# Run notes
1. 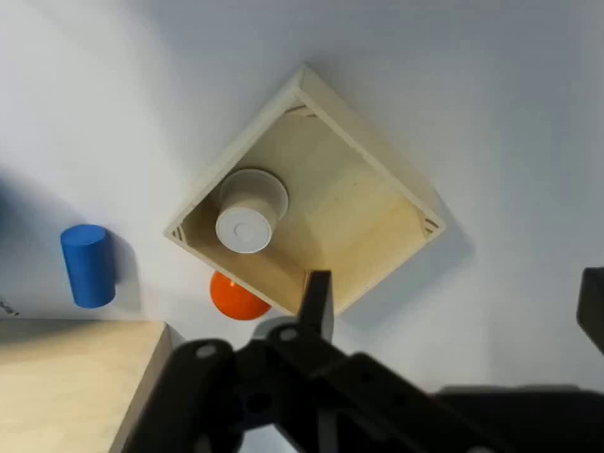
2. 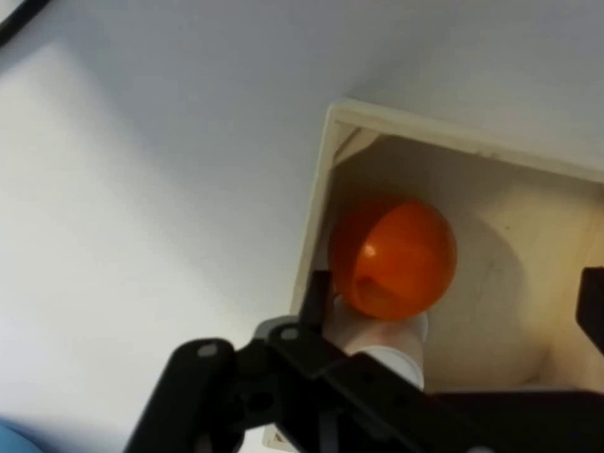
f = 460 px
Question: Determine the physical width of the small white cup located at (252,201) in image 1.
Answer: Roughly 4.4 cm.

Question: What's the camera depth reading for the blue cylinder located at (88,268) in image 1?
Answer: Roughly 34.6 cm.

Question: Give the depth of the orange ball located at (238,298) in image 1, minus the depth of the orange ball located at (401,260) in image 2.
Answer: 18.4 cm.

